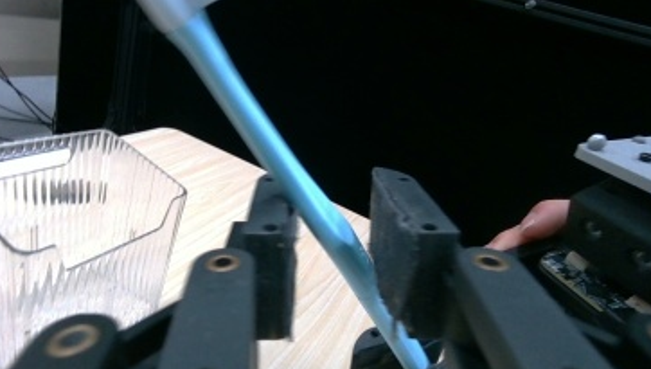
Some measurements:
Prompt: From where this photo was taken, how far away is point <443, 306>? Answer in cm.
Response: 8.0

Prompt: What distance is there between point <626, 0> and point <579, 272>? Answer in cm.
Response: 87.0

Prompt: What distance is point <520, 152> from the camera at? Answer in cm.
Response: 90.9

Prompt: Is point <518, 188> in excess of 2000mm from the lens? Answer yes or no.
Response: no

